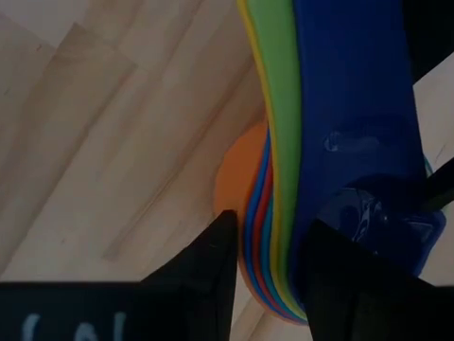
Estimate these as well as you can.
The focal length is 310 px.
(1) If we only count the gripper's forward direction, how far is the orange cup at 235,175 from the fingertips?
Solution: 0.017 m
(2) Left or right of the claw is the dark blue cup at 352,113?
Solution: right
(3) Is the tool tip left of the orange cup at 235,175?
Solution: nope
